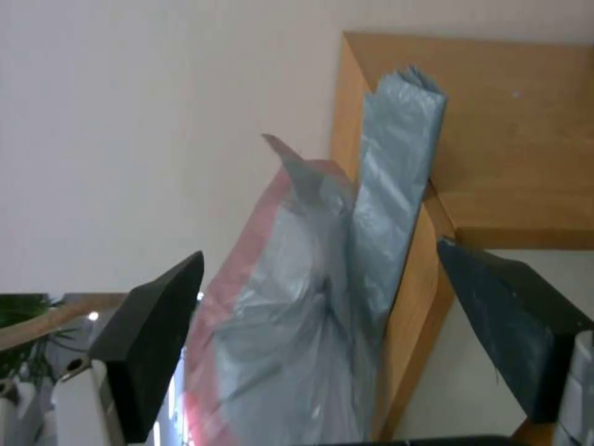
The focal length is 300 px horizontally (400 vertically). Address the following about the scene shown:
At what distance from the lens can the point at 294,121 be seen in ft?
1.537

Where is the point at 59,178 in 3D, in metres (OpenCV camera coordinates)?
(-0.377, -0.054, 0.471)

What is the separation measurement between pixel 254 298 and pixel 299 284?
30 mm

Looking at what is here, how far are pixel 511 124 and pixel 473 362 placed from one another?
0.158 metres

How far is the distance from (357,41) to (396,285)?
0.889 feet

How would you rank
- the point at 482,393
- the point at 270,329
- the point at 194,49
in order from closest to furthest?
the point at 270,329 → the point at 482,393 → the point at 194,49

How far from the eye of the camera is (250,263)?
0.212 meters

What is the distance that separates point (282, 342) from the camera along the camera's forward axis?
0.189m

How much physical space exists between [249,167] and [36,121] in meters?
0.304

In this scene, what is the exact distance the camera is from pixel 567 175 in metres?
0.218

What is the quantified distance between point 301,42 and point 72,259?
0.504 meters

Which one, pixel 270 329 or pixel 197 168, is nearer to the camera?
pixel 270 329

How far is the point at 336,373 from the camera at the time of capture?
19.6cm

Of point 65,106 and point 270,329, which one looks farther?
point 65,106

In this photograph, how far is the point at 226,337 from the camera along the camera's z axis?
0.188m

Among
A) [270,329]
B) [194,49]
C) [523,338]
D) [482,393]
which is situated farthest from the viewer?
[194,49]

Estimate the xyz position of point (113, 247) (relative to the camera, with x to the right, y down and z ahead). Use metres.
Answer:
(-0.339, 0.031, 0.549)

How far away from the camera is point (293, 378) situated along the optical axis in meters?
0.188

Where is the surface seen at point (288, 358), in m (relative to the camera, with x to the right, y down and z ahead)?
(-0.006, 0.063, 0.189)

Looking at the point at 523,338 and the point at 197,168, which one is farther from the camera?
the point at 197,168

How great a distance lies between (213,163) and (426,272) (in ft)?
1.281

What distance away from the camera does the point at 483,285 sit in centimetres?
10.0

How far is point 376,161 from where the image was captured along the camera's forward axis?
0.642 ft
